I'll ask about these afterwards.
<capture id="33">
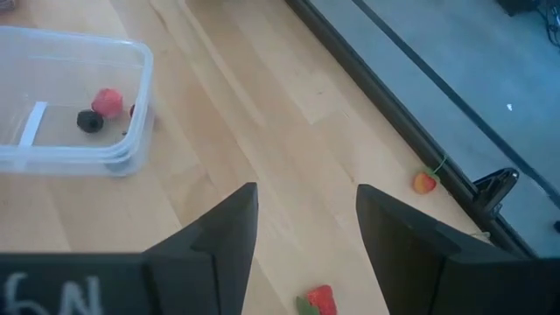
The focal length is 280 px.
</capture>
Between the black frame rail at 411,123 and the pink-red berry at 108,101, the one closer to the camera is the pink-red berry.
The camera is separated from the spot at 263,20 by 42.4 cm.
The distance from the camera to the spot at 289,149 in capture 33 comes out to 33.7 cm.
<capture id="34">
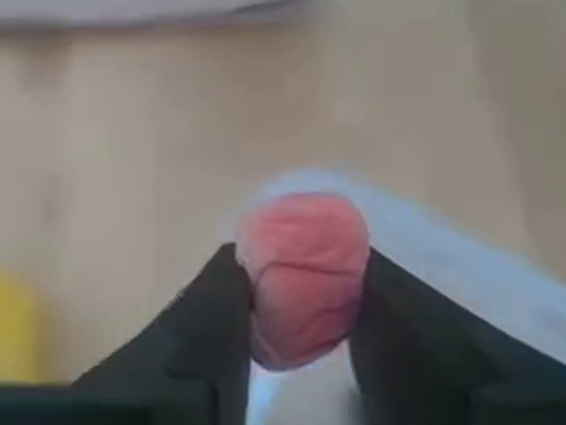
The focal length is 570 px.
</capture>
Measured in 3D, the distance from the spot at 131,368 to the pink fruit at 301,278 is 3.9 cm.
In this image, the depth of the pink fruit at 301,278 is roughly 9.3 cm.
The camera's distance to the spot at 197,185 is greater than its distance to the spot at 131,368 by 21.4 cm.
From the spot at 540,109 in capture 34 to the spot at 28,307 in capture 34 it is 28.1 cm.
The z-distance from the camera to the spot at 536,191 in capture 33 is 152.3 cm.
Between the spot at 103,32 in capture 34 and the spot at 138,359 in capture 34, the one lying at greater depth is the spot at 103,32 in capture 34.
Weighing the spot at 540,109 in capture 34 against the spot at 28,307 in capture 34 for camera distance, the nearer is the spot at 28,307 in capture 34.
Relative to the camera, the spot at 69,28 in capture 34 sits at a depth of 29.5 cm.
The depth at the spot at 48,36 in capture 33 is 25.5 cm.
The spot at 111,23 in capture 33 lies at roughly 37.3 cm from the camera.
